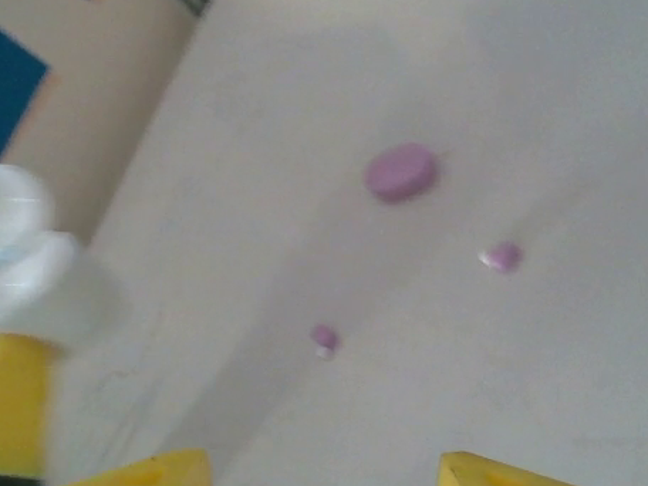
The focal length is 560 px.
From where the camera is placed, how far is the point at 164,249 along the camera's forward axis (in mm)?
647

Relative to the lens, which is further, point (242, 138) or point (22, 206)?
point (242, 138)

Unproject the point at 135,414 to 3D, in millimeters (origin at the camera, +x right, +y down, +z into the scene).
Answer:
(-191, 174, 553)

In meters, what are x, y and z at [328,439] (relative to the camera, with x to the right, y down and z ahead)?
(0.004, 0.154, 0.427)

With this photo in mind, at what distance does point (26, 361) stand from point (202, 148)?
1.893 ft

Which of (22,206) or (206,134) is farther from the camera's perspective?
(206,134)

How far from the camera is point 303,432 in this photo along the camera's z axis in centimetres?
44.2

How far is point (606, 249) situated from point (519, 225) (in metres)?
0.064

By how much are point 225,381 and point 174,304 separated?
0.127 meters

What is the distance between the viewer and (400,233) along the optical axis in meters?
0.479

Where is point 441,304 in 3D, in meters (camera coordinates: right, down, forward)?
(0.090, 0.048, 0.428)

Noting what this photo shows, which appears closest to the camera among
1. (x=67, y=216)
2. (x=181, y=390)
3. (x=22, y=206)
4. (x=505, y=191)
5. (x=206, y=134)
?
(x=22, y=206)

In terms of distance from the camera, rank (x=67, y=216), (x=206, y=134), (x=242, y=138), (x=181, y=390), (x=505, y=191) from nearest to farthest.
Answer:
(x=505, y=191)
(x=181, y=390)
(x=242, y=138)
(x=206, y=134)
(x=67, y=216)

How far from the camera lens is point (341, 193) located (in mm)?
536

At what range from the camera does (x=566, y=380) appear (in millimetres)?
357

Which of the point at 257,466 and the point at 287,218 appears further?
the point at 287,218

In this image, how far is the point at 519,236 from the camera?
16.53 inches

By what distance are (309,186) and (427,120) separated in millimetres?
130

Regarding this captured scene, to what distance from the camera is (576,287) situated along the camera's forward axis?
381 mm

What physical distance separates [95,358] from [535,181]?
0.499 m

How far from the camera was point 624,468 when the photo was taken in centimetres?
31.8

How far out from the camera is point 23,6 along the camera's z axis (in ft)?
2.302

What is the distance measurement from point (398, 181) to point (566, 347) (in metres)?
0.189
